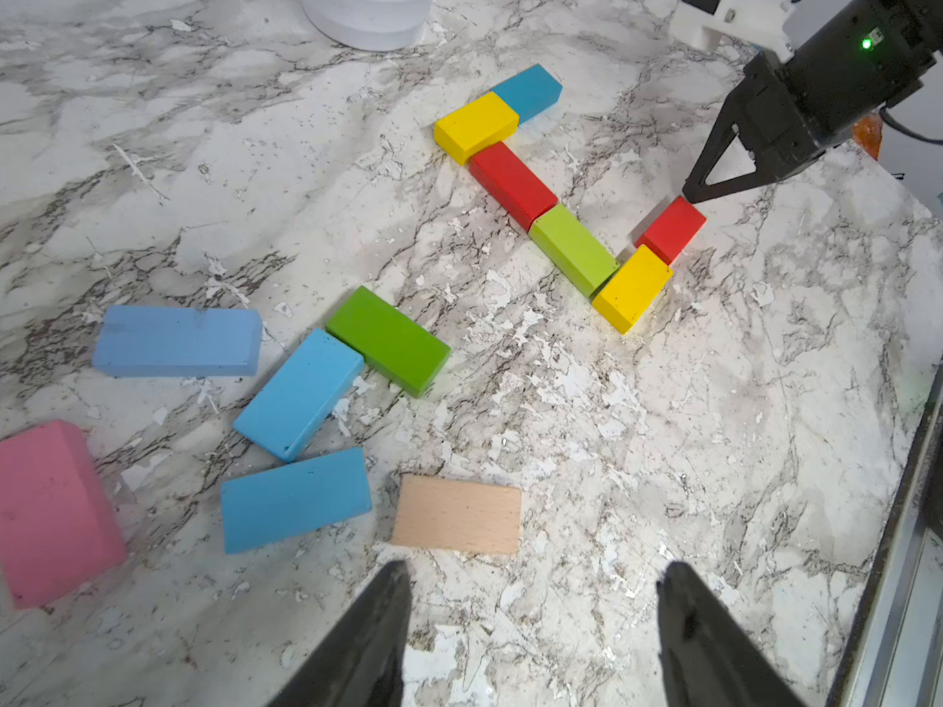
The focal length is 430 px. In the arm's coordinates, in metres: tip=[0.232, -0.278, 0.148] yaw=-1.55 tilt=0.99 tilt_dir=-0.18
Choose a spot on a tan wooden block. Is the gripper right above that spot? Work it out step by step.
Tan wooden block: pixel (456, 513)
Where the gripper would land: (452, 579)
Gap right in the image ≈ -0.001 m
Gap up in the image ≈ 0.026 m
Image right, in the arm's axes = (cos(yaw), sin(yaw)) = (cos(-1.55), sin(-1.55)) = (0.021, -1.000)
Image up, in the arm's axes = (-sin(yaw), cos(yaw)) = (1.000, 0.021)
Move = gap right × image right + gap up × image up = -0.001 × (0.021, -1.000) + 0.026 × (1.000, 0.021) = (0.026, 0.002) m
Goal = tip + move = (0.232, -0.278) + (0.026, 0.002) = (0.258, -0.276) m
Distance to move = √(0.026² + 0.002²) = 0.026 m
Lined up (within 0.02 m)? 0.026 ≥ 0.02, so no
